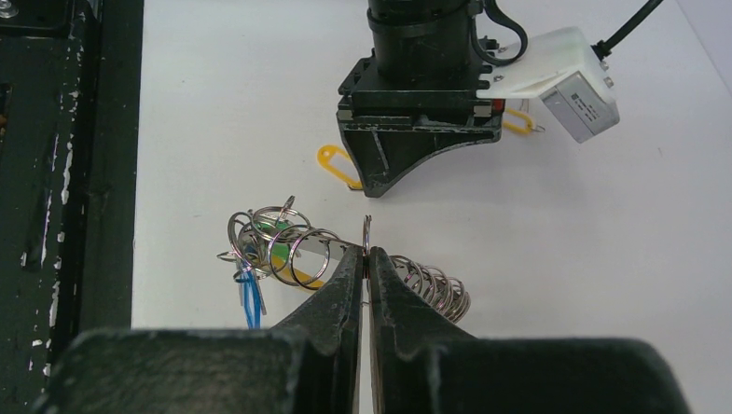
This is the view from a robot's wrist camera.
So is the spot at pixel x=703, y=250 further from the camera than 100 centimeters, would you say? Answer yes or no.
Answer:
no
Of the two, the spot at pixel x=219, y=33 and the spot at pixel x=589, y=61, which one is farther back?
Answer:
the spot at pixel x=219, y=33
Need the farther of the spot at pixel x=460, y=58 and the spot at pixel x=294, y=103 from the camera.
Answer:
the spot at pixel x=294, y=103
